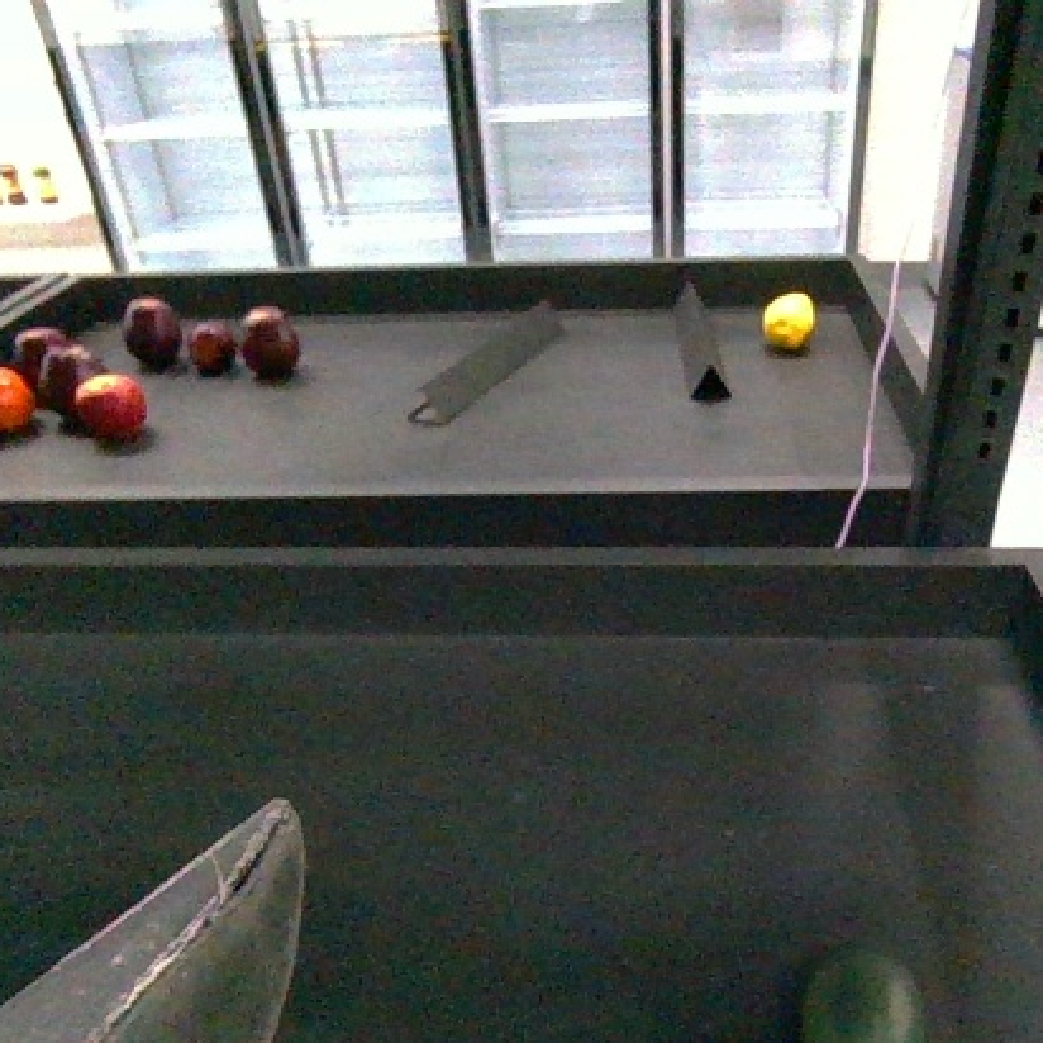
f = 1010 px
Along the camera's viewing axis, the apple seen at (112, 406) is 112.7 centimetres out.
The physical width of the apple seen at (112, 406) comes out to 7.5 centimetres.
